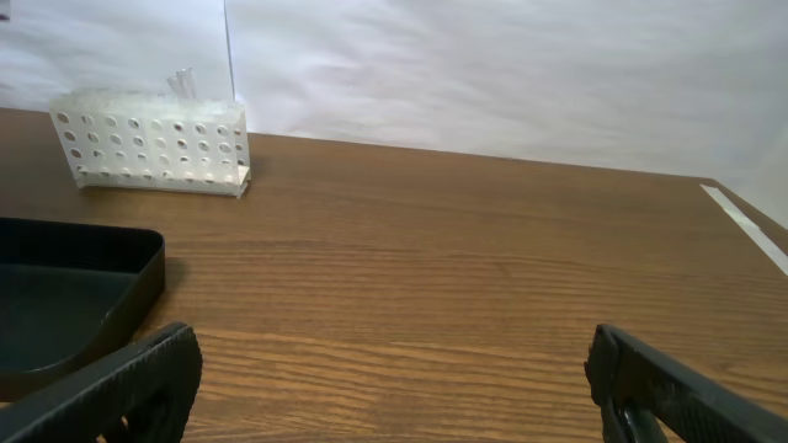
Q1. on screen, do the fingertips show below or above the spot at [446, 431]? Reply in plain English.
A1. In the image, the fingertips are above the spot at [446, 431].

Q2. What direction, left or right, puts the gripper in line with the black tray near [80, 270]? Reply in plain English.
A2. Relative to the end effector, the black tray near [80, 270] falls on the left.

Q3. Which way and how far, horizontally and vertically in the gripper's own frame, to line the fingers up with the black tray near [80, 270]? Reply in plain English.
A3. The alignment correction needed for the black tray near [80, 270] in the gripper's own frame is 26.6 cm to the left and 11.9 cm down.

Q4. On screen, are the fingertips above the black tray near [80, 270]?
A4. No.

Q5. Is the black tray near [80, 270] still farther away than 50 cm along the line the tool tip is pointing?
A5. No.

